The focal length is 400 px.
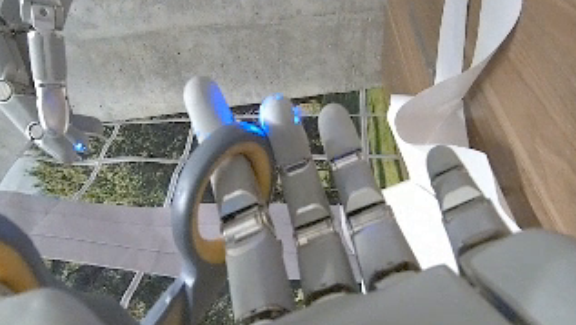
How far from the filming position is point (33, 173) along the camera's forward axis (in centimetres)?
87.5

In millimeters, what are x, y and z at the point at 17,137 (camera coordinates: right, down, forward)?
(-795, -67, 1164)

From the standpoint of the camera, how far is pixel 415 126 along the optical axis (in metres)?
0.41

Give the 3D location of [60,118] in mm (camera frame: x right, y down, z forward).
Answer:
(-152, -26, 266)

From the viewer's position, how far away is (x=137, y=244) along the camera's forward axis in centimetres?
73.2

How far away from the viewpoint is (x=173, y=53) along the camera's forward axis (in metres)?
0.98

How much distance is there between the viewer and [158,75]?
3.355 feet

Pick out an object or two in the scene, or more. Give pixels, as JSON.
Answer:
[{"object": "scissors", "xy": [8, 238]}]

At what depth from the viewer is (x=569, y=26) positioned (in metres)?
0.27

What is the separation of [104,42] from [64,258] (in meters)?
0.51

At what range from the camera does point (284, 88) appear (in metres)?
1.03

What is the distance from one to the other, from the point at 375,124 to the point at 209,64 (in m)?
0.42

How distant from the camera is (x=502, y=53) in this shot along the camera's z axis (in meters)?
0.36

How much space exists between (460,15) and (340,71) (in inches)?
22.08

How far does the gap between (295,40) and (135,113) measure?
47.5 centimetres

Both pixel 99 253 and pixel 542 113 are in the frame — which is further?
pixel 99 253

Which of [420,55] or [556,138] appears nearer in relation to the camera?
[556,138]

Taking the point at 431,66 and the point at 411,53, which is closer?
the point at 431,66
